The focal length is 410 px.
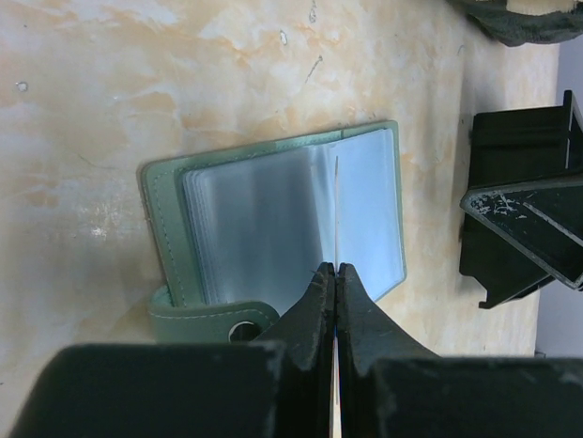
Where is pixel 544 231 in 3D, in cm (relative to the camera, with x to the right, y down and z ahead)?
(14.9, 0.7, 22.3)

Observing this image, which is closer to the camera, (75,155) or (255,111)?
(75,155)

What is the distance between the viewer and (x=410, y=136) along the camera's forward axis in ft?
0.88

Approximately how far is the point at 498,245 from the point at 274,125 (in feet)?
0.78

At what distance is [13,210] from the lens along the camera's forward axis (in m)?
0.11

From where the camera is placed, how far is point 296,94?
186 mm

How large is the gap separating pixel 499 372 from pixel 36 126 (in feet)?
0.41

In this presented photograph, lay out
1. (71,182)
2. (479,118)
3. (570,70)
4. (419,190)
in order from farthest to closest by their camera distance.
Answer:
(570,70)
(479,118)
(419,190)
(71,182)

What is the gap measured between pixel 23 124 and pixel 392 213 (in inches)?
7.42

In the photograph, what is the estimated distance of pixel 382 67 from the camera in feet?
0.78

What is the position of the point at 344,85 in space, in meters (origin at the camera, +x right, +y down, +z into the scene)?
(0.028, -0.070, 0.211)

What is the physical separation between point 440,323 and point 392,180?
0.498ft

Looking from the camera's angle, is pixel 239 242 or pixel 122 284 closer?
pixel 122 284

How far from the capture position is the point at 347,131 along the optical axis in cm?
21.3

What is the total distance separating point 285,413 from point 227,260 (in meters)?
0.12

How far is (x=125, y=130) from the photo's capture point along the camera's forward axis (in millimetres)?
133

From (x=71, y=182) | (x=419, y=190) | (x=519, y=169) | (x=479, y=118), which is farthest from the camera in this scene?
(x=479, y=118)

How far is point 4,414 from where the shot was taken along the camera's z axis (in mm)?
115

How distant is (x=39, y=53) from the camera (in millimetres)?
116

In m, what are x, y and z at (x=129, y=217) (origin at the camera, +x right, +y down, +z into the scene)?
(-0.051, 0.000, 0.136)

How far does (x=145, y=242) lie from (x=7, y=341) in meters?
0.04

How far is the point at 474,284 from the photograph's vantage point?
0.38m

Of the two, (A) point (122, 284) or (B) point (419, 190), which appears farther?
(B) point (419, 190)
